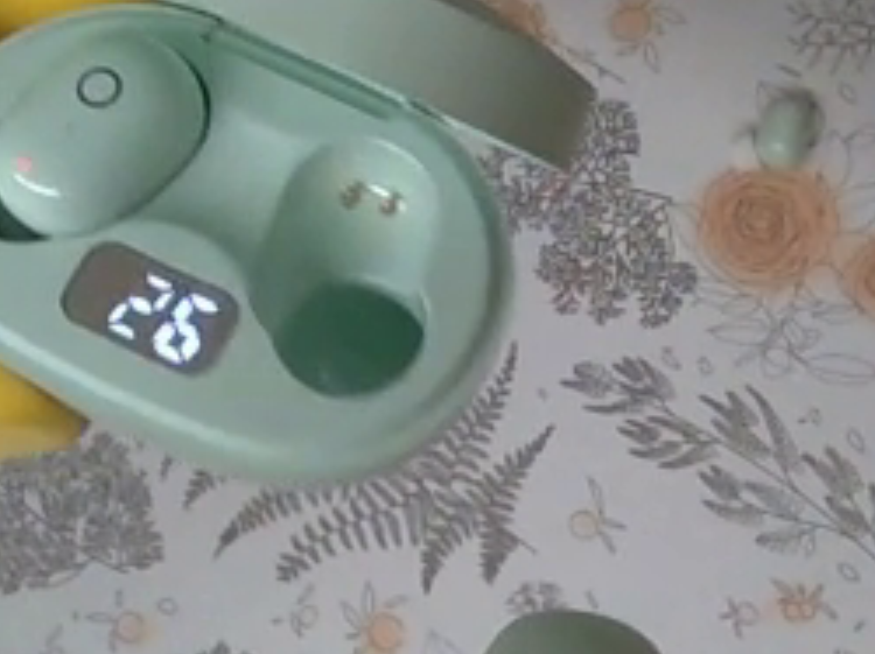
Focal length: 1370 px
[request] Sweeping your eyes across from the right edge, would the earbud @ (x=103, y=131) be seen after or before the midpoint?
[reply] after
[request] Should I tell someone to clear more table space for the charging case @ (x=292, y=316) than for the earbud @ (x=103, y=131)?
[reply] yes
[request] If you moved each item into the custom-cut foam slot meant for the other, which would refuse to go in, the charging case @ (x=292, y=316) or the earbud @ (x=103, y=131)?
[reply] the charging case
